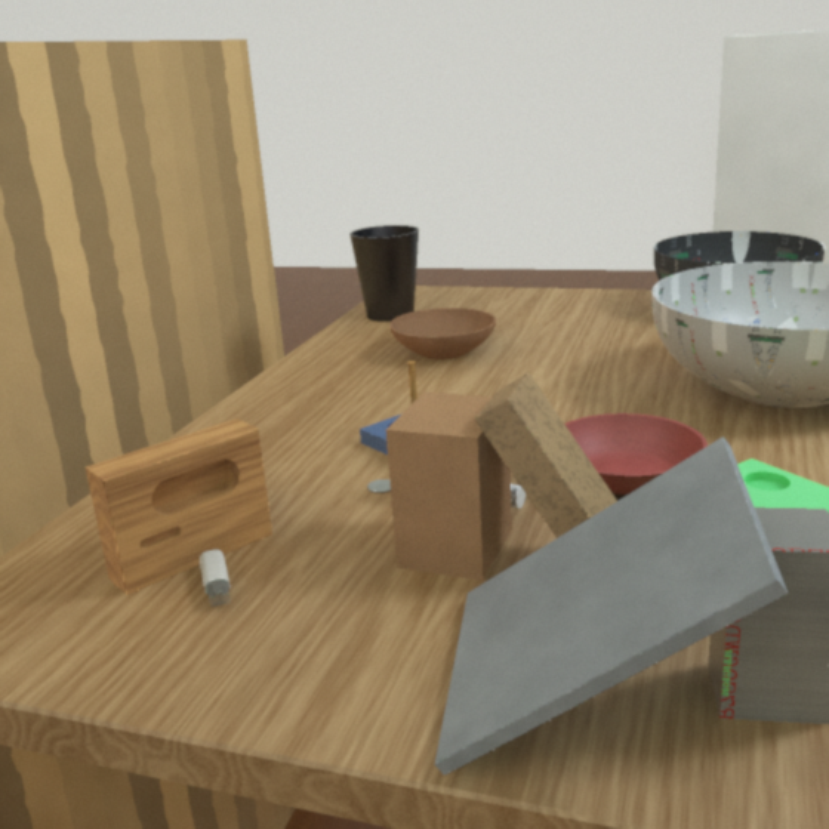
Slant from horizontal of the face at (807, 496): 0 deg
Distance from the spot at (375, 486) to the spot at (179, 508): 0.155 metres
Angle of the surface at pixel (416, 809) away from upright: 0 deg
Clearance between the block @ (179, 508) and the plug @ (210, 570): 0.005 metres
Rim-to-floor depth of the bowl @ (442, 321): 0.031 metres
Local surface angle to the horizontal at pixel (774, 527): 0 deg
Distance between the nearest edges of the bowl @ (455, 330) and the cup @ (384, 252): 0.085 metres
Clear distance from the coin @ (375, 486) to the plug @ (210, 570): 0.128 metres
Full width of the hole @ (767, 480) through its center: 0.027 metres
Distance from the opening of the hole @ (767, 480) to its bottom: 0.006 metres
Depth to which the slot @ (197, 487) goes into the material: 0.017 metres
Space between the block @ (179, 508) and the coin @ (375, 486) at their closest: 0.085 metres
